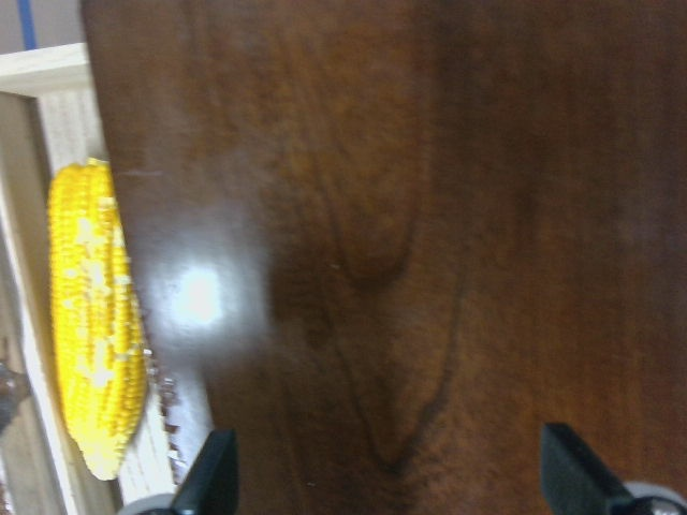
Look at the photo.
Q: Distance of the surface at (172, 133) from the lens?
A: 8.3 in.
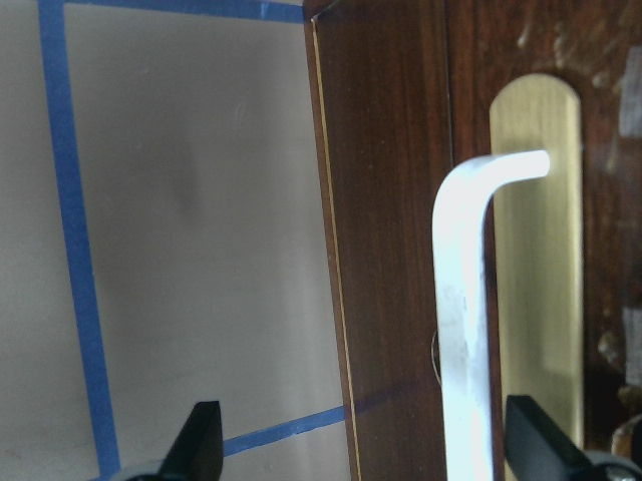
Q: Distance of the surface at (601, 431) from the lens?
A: 5.4 in.
